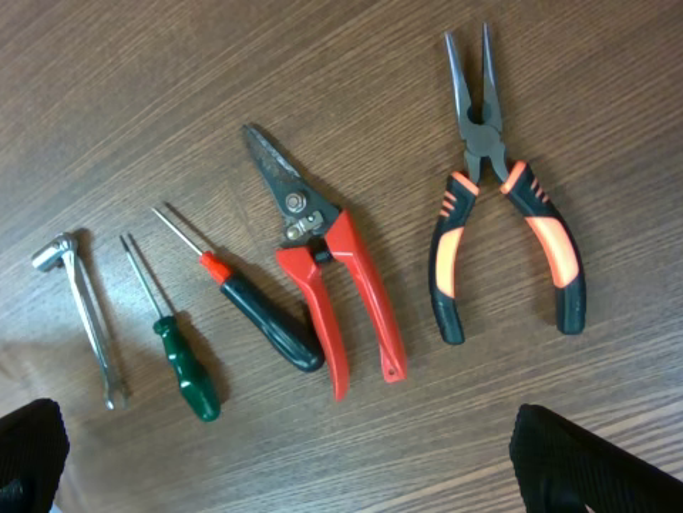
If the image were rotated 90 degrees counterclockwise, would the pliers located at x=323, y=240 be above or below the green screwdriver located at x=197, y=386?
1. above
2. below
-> 1.
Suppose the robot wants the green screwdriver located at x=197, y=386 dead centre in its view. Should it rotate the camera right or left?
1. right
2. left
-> 2.
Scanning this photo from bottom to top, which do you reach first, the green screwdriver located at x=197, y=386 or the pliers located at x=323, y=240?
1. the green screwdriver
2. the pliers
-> 1.
